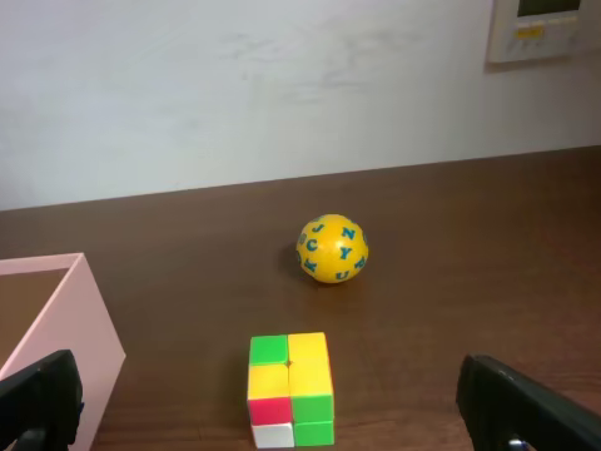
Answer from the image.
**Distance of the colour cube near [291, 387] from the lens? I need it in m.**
0.234 metres

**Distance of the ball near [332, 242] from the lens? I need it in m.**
0.356 metres

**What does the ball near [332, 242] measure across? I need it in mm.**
63 millimetres

